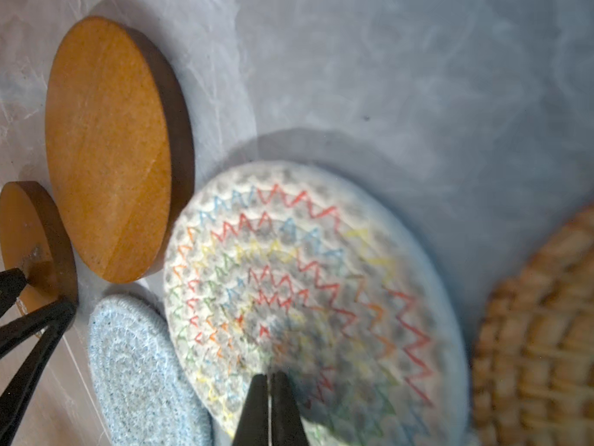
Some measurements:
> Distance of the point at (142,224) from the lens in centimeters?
approximately 11.6 centimeters
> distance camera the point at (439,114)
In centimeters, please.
approximately 6.9 centimeters
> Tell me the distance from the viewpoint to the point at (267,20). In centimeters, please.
approximately 8.7 centimeters
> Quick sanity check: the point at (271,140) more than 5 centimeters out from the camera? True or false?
true
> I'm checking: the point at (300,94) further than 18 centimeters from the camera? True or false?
false
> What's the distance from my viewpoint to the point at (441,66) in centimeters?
approximately 6.8 centimeters
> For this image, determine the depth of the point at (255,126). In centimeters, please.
approximately 9.5 centimeters
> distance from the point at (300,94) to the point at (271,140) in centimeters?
approximately 1.6 centimeters
